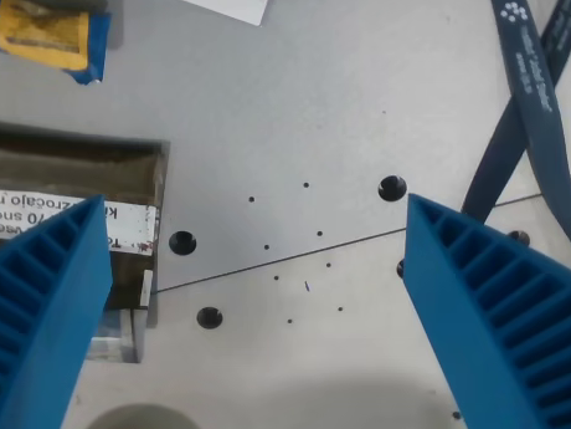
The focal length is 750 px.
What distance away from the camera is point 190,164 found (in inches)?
18.38

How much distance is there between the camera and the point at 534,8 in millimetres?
434

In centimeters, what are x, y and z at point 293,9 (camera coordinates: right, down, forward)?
(0.5, -11.7, 42.9)

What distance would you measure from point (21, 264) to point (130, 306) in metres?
0.378

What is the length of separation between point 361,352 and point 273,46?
0.741 feet

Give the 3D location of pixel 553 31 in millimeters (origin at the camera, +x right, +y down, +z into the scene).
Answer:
(152, -104, 435)

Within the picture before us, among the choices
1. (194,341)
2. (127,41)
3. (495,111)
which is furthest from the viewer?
(194,341)

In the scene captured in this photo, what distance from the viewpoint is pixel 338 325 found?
52.3cm

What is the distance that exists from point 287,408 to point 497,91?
26.7 cm

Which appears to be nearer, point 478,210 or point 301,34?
point 301,34

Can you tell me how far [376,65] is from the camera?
445mm

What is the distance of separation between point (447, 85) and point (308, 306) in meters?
0.174

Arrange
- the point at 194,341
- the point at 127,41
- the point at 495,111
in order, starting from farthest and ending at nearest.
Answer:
the point at 194,341, the point at 495,111, the point at 127,41

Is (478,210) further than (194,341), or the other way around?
(194,341)

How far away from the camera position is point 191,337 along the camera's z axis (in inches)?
20.55

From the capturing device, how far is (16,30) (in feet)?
1.294

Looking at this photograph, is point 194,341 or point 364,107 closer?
point 364,107

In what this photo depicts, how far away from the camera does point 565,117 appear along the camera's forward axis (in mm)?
465

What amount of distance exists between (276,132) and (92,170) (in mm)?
115

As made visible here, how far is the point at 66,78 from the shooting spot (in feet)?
1.442

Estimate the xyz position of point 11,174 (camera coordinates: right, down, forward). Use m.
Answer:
(-0.167, -0.024, 0.455)

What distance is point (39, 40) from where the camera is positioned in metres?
0.397

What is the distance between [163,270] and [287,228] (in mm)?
88
